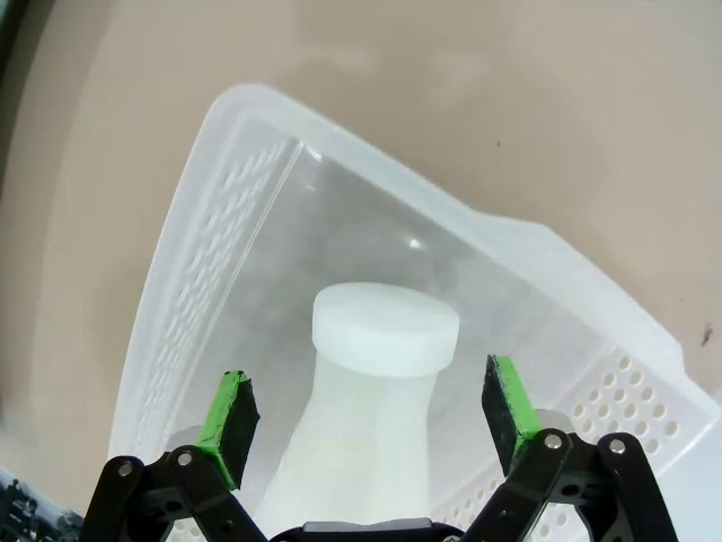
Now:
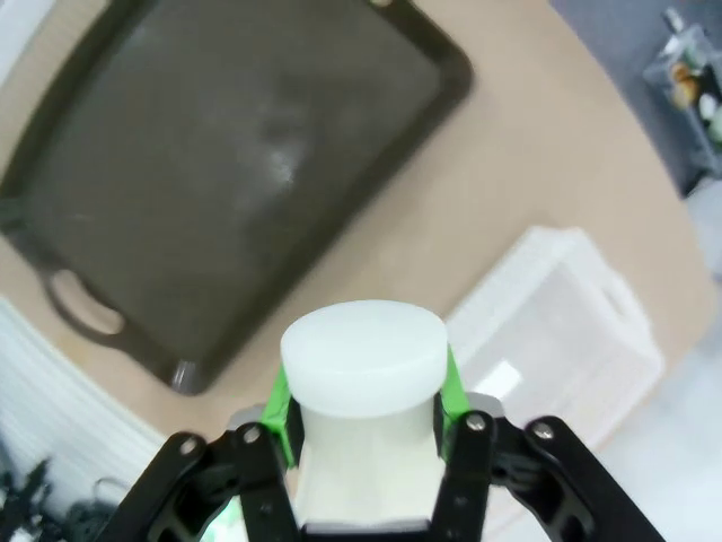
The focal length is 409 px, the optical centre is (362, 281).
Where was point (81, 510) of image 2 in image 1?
[64, 524]
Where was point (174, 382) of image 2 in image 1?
out of view
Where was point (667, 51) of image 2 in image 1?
out of view
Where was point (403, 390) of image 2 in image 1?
moved
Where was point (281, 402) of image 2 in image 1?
on the gripper
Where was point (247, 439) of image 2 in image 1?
on the gripper
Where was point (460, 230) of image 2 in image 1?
[141, 179]
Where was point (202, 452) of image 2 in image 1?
on the gripper
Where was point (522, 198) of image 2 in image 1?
[253, 60]
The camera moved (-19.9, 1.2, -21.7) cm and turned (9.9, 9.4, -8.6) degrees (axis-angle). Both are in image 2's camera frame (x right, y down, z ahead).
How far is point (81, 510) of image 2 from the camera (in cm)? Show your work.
Match in image 1: (64, 524)
Lens distortion: too large to triangulate
Estimated depth: about 58.8 cm
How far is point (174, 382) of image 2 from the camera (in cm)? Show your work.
Match in image 1: out of view, so can't triangulate
Estimated depth: about 35.0 cm
